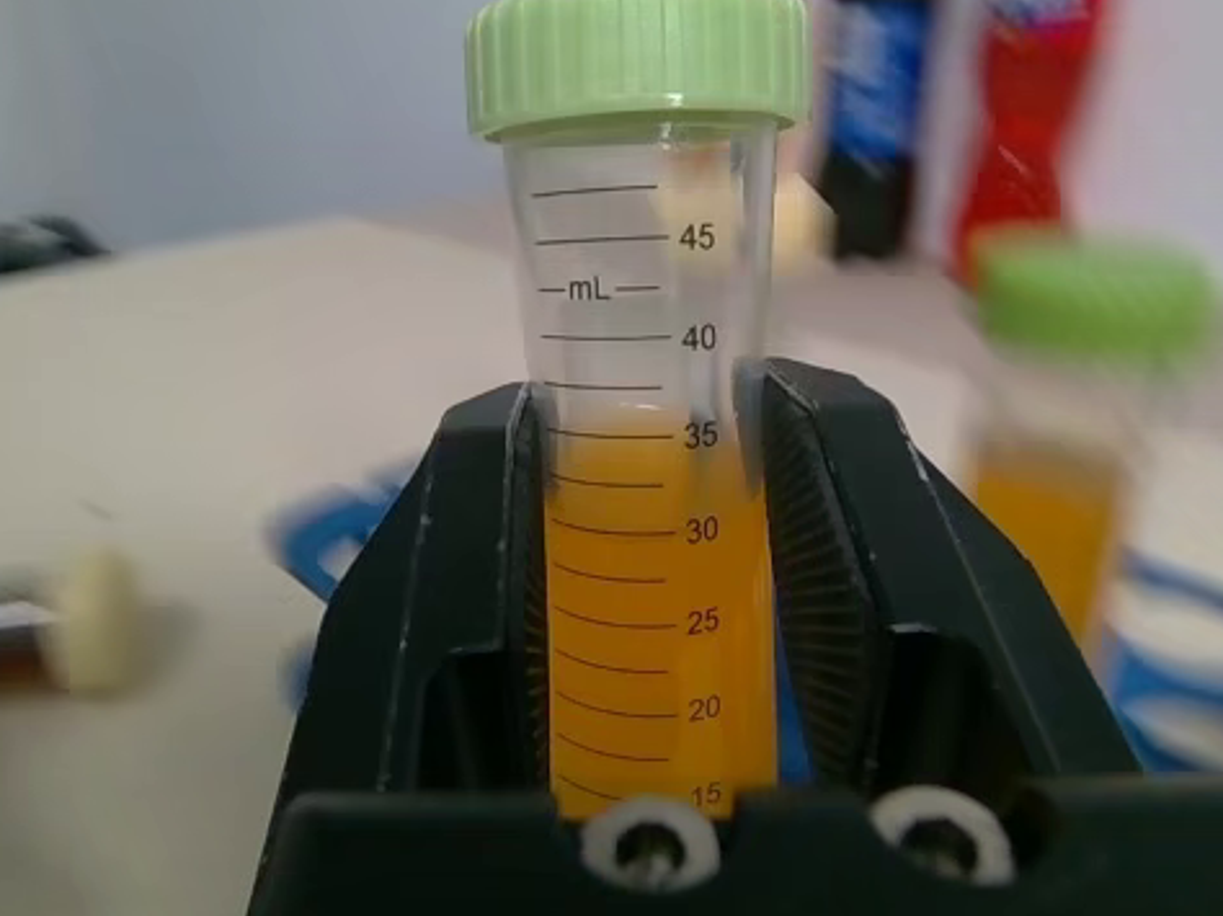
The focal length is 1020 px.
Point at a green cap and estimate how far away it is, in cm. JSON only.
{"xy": [672, 45], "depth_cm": 8.5}
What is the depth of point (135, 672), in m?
0.25
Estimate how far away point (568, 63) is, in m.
0.09
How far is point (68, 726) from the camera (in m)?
0.23
